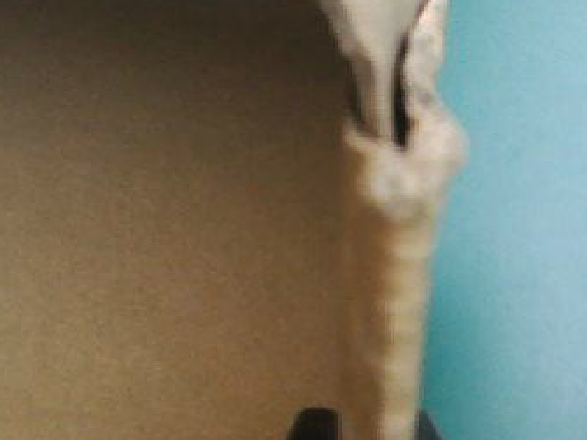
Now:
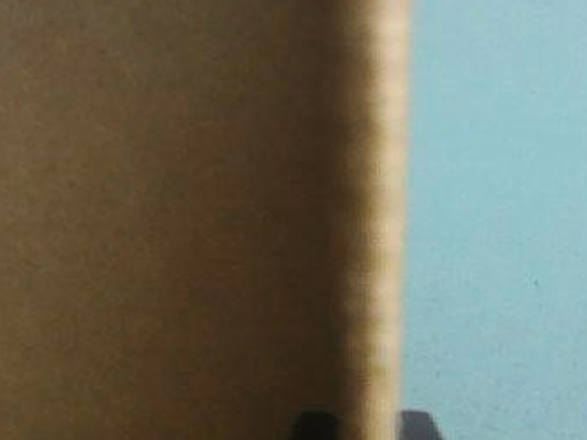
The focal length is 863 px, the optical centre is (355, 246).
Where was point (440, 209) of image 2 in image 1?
out of view
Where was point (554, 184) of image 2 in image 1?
out of view
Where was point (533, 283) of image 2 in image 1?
out of view
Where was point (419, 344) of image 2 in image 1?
out of view
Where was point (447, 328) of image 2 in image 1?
out of view
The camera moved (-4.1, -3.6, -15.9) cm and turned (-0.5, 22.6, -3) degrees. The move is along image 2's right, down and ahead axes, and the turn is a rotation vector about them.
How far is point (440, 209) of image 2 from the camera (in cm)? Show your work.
In image 1: out of view, so can't triangulate
Depth by eye ≈ 43.2 cm
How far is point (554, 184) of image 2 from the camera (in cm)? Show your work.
In image 1: out of view, so can't triangulate
Depth by eye ≈ 45.2 cm
